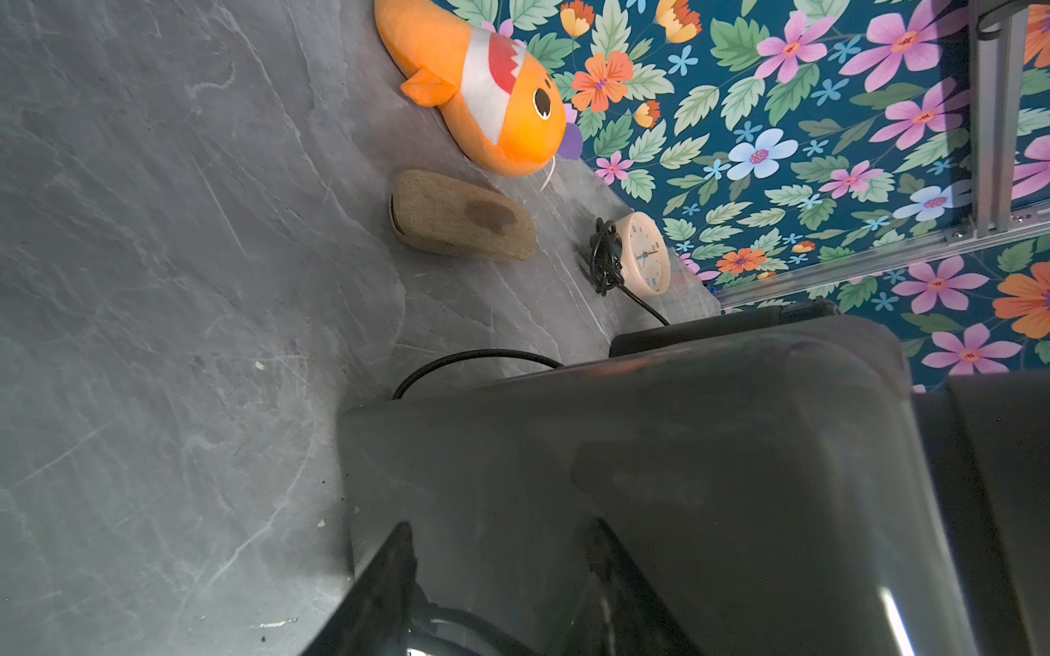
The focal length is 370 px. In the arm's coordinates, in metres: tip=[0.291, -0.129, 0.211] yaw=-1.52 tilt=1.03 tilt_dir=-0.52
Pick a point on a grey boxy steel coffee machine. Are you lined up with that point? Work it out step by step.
Grey boxy steel coffee machine: pixel (652, 467)
Going straight down, the gripper lands at: (299, 496)
Offset right in the picture ≈ 0.015 m
Offset up in the picture ≈ 0.015 m
Picture right, in the arm's axes = (cos(yaw), sin(yaw)) = (cos(-1.52), sin(-1.52)) = (0.051, -0.999)
Picture up, in the arm's axes = (-sin(yaw), cos(yaw)) = (0.999, 0.051)
Move = offset right × picture right + offset up × picture up = 0.015 × (0.051, -0.999) + 0.015 × (0.999, 0.051) = (0.016, -0.014) m
New position = tip + move = (0.291, -0.129) + (0.016, -0.014) = (0.307, -0.143) m
Length of the move = √(0.016² + (-0.014)²) = 0.021 m
Lined up (within 0.02 m)? 0.021 ≥ 0.02, so no
